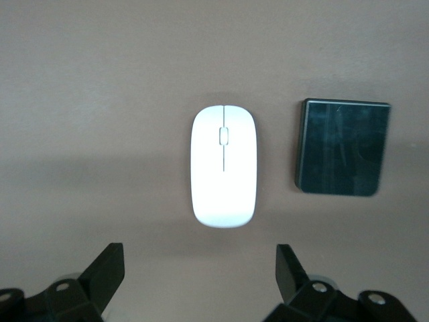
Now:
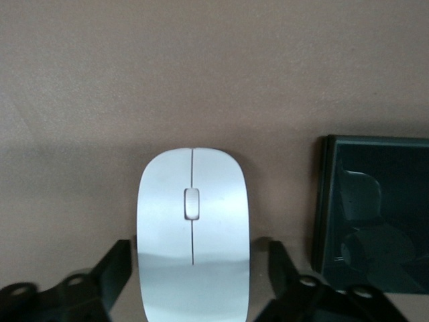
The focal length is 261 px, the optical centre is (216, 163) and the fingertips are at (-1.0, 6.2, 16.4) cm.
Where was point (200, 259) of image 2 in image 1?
[228, 168]
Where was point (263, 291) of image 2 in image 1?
[264, 199]
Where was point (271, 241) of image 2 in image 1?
[270, 166]
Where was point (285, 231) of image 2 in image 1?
[278, 159]
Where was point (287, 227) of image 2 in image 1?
[279, 157]
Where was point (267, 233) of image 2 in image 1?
[267, 161]
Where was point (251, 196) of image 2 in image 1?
[258, 137]
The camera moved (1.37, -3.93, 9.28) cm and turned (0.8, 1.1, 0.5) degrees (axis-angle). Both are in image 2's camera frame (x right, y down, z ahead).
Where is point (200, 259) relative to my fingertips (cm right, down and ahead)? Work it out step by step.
Same point in image 1: (228, 168)
Lens distortion: small
Without the rotation = (228, 168) rotated by (-0.8, -1.1, -0.5) degrees = (223, 172)
Parallax in y = 172 - 259 = -87 px
Pixels from centre = 172 - 163 = 9 px
Depth = (focal length * move down - pixels from centre * move ahead) / parallax = (261 * (-3.93) - 9 * 9.28) / (-87) = (-1025.73 - 83.52) / (-87) = -1109.25 / (-87) = 12.8 cm
Right of the camera = (x - centre x) * depth / focal length = (200 - 216) * 12.8 / 261 = -0.8 cm
Down from the camera = (y - centre y) * depth / focal length = (259 - 163) * 12.8 / 261 = 4.7 cm
Offset = (right, down, depth) - fingertips = (-0.8, 4.7, 12.8) - (-1.0, 6.2, 16.4) = (0.2, -1.5, -3.6) cm
Between the fingers? no
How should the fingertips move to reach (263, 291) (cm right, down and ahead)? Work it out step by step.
Same point in image 1: (264, 199)
Lens distortion: small
Without the rotation = (264, 199) rotated by (-0.8, -1.1, -0.5) degrees = (259, 202)
Parallax in y = 202 - 291 = -89 px
Pixels from centre = 202 - 163 = 39 px
Depth = (focal length * move down - pixels from centre * move ahead) / parallax = (261 * (-3.93) - 39 * 9.28) / (-89) = (-1025.73 - 361.92) / (-89) = -1387.65 / (-89) = 15.6 cm
Right of the camera = (x - centre x) * depth / focal length = (263 - 216) * 15.6 / 261 = 2.8 cm
Down from the camera = (y - centre y) * depth / focal length = (291 - 163) * 15.6 / 261 = 7.7 cm
Offset = (right, down, depth) - fingertips = (2.8, 7.7, 15.6) - (-1.0, 6.2, 16.4) = (3.8, 1.5, -0.8) cm
Between the fingers? maybe
